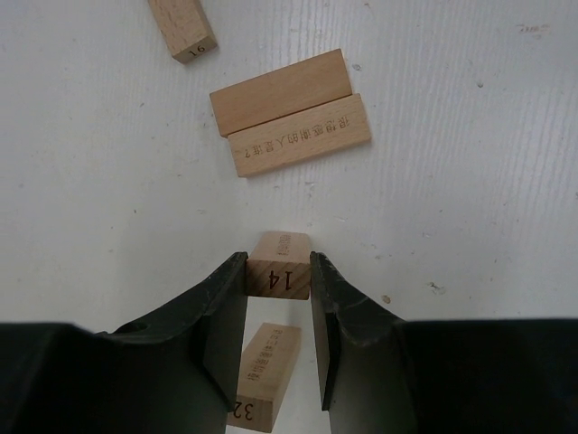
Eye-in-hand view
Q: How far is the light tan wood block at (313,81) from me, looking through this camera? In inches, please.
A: About 7.2in.
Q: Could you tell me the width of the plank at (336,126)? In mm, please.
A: About 25mm.
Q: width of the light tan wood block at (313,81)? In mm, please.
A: About 24mm.
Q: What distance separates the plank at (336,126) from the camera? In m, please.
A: About 0.183m.
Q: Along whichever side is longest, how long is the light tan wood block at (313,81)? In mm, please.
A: About 74mm.
